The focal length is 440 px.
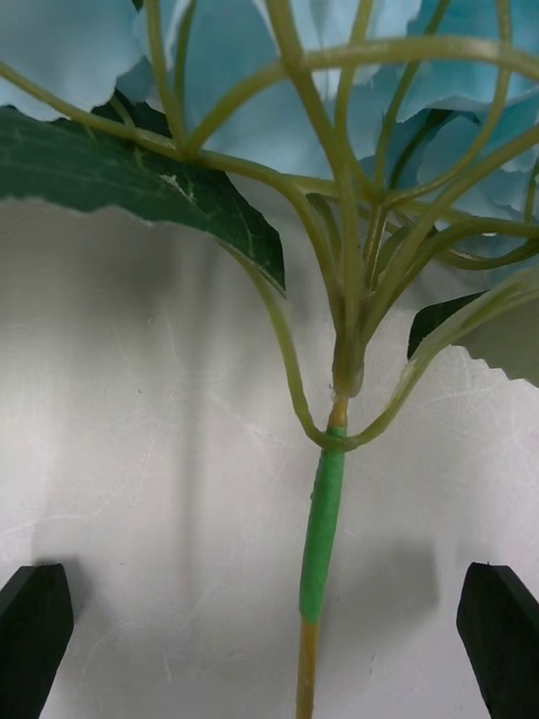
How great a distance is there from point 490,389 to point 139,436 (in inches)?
3.35

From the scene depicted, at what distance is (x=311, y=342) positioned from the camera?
0.102 metres

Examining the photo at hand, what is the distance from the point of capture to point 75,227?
0.310 feet

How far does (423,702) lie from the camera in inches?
4.60

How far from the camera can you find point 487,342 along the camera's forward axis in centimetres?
10.6

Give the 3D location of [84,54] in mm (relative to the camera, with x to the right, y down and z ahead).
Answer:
(-25, -43, 61)

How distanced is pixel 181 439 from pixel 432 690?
96 millimetres

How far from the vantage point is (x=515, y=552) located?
114 mm

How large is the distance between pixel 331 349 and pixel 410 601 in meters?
0.069

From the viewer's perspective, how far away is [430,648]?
0.378 ft

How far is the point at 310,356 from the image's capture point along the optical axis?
10.3cm

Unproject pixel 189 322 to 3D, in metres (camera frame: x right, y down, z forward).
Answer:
(-0.017, -0.008, 0.099)

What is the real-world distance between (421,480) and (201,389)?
0.059 meters

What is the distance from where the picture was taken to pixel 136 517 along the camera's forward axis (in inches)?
4.06

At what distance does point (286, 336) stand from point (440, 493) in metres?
0.056

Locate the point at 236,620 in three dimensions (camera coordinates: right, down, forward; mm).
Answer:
(-8, 65, 109)

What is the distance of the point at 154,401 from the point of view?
0.100 meters

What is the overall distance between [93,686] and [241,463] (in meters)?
0.067
